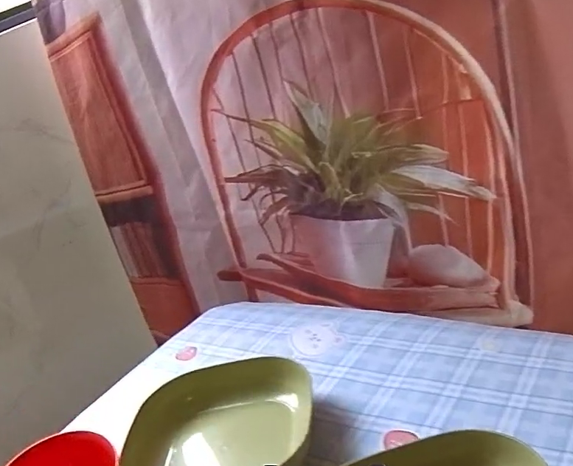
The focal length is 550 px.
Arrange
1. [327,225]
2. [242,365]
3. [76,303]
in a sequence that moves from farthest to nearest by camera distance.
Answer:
[76,303] > [327,225] > [242,365]

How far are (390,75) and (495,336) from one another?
0.276 m

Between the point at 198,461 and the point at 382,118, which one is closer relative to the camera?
the point at 198,461

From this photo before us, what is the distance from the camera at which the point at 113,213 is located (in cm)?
97.2

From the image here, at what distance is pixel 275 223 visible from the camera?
73.6 centimetres

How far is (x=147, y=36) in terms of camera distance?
72.8 cm

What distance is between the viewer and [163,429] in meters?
0.435

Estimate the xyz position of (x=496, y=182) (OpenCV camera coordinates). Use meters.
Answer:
(0.205, -0.055, 0.518)

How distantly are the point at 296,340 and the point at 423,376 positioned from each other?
5.97 inches

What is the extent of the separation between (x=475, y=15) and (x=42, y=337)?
40.84 inches

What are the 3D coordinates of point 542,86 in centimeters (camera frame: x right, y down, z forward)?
(22.4, -14.2, 44.8)

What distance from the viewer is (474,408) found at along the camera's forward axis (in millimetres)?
375

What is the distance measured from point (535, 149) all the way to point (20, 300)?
3.320ft

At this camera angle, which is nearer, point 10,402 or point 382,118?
point 382,118

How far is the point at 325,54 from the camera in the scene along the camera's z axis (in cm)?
57.6

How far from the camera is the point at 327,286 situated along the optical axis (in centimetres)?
72.7

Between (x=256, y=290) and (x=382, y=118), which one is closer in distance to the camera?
(x=382, y=118)

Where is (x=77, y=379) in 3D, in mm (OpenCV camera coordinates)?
(-476, 312, 1153)

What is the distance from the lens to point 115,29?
0.760 metres

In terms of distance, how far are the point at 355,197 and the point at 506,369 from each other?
11.29 inches

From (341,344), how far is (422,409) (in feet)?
0.437

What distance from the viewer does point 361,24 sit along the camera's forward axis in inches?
21.00

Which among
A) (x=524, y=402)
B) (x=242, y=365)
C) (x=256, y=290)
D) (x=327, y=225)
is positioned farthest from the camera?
(x=256, y=290)
